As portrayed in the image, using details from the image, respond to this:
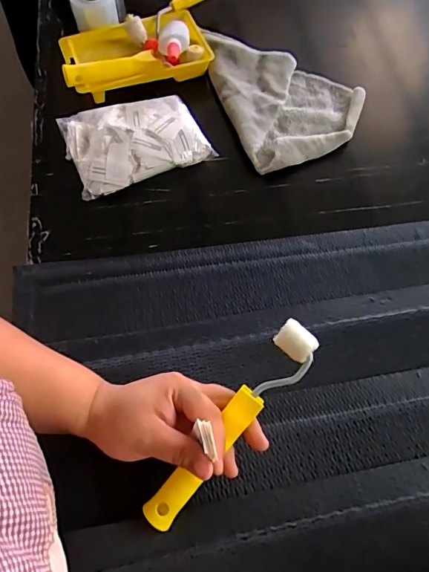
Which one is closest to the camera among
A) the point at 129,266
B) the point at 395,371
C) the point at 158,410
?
the point at 158,410

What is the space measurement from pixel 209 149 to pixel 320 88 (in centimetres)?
20.5

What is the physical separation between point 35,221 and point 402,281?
0.446 metres

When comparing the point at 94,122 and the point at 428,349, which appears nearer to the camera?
the point at 428,349

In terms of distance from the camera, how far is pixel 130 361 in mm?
438

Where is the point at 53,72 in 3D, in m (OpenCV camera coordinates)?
(-0.240, -0.317, 0.626)

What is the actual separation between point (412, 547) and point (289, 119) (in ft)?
1.678

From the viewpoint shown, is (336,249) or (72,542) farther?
(336,249)

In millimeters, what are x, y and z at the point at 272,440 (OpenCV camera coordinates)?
(55, 146, 399)

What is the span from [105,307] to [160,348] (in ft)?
0.265

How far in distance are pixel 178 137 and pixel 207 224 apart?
119mm

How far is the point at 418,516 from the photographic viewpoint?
366 mm

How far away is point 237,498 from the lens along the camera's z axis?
0.374 m

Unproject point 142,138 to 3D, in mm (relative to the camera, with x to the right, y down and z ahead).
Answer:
(-90, -186, 532)

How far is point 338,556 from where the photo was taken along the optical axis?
35.0cm

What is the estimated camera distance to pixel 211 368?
0.435m

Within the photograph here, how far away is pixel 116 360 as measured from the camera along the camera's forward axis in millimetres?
437

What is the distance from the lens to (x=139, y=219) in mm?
529

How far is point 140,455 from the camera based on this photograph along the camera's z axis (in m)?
0.339

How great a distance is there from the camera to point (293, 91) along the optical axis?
0.613 m

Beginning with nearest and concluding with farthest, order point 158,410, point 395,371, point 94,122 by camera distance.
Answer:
point 158,410, point 395,371, point 94,122

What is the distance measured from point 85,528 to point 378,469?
263 millimetres

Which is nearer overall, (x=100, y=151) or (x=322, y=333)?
(x=322, y=333)
